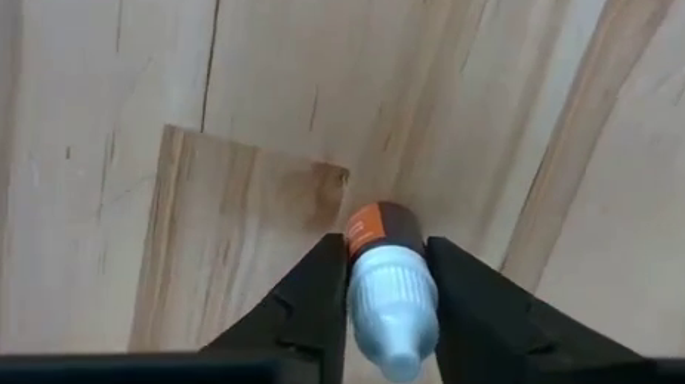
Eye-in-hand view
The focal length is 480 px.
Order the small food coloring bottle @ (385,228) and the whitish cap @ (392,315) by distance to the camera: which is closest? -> the whitish cap
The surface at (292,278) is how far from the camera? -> about 0.083 metres
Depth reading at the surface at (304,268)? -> about 0.087 metres
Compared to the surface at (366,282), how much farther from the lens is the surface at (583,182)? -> about 0.031 metres
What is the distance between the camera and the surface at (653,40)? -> about 0.104 metres
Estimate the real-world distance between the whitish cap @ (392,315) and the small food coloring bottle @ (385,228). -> about 0.024 metres
